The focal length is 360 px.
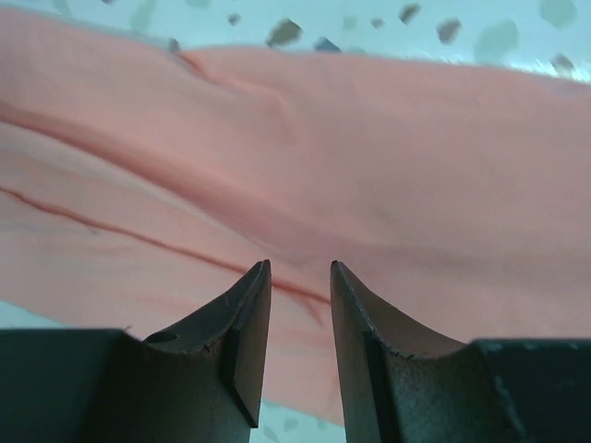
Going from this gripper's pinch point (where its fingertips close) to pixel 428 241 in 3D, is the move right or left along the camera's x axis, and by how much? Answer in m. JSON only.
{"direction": "right", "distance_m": 0.070}

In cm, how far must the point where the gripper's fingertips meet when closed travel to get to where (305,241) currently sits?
6.7

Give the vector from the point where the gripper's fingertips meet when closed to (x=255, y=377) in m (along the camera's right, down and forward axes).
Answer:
(-0.012, 0.025, -0.046)

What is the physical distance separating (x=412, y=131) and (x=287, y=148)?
0.217 feet

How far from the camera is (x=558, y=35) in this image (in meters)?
0.159

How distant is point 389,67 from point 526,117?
6.9cm

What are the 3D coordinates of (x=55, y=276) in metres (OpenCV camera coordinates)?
(-0.192, 0.038, 0.279)

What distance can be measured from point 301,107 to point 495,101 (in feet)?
0.309

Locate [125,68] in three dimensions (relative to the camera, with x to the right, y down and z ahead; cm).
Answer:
(-10.7, -9.5, 21.6)

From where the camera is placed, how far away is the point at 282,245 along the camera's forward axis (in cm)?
22.0

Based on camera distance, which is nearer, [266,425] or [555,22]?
[555,22]

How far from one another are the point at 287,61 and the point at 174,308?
181 millimetres

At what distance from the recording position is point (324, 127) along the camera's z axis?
192 millimetres

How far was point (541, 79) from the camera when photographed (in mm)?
163

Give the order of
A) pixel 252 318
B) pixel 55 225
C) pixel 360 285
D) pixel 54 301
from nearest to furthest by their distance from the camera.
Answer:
1. pixel 252 318
2. pixel 360 285
3. pixel 55 225
4. pixel 54 301

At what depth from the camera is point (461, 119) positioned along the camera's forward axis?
175 mm

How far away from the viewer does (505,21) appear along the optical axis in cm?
16.3

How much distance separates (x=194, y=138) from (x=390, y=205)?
0.120 meters

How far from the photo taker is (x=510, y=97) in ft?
0.549

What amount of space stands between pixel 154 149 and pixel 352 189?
12.5 centimetres

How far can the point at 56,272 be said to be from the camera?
0.278 metres

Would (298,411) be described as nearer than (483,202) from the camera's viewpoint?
No

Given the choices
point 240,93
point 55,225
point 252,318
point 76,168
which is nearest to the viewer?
point 252,318

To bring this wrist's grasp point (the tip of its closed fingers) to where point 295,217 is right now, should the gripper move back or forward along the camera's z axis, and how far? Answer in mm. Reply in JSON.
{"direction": "forward", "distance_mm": 63}

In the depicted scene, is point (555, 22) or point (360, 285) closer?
point (360, 285)

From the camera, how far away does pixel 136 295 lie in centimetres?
26.5

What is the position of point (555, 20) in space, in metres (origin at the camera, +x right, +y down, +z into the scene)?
(0.111, -0.091, 0.158)
